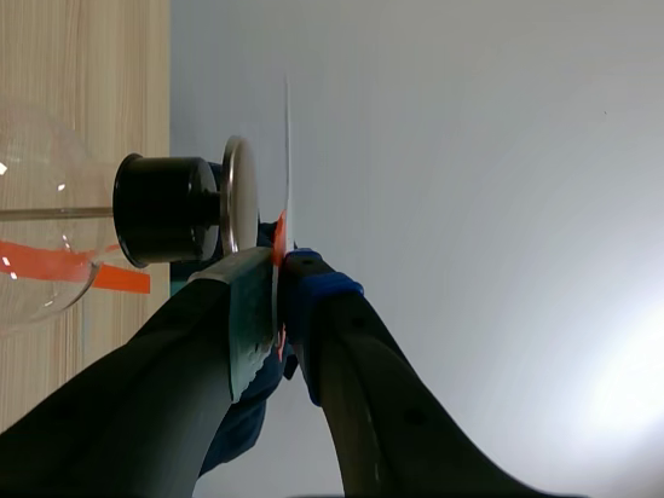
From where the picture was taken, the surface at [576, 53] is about 0.92 m away.
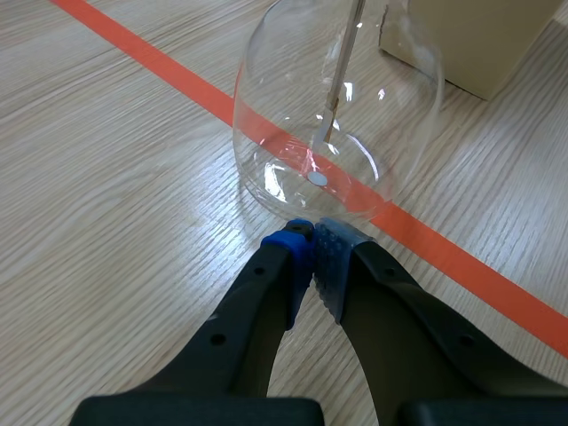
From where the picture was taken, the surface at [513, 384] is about 0.07 m away.
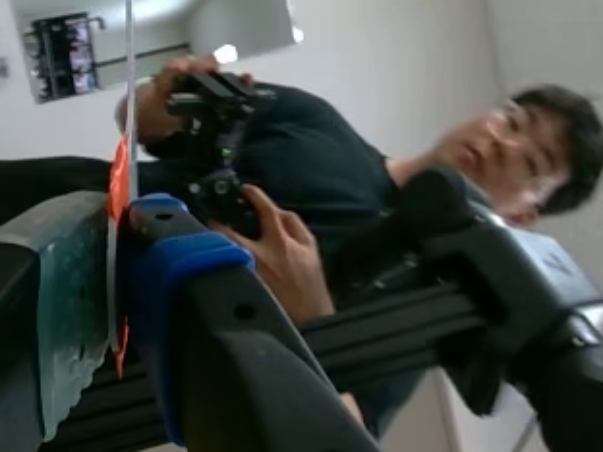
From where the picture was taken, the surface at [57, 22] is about 2.39 m away.
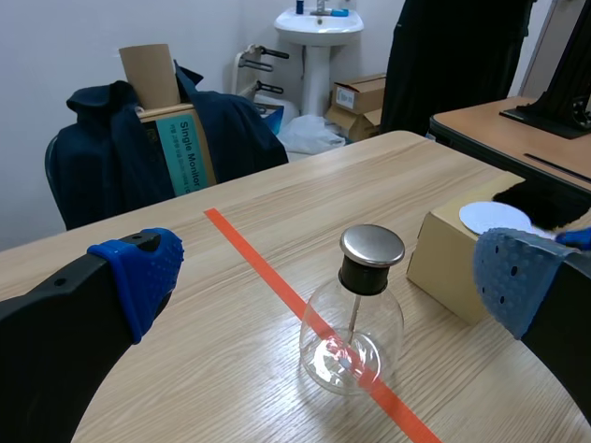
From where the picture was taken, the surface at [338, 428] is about 0.31 m away.
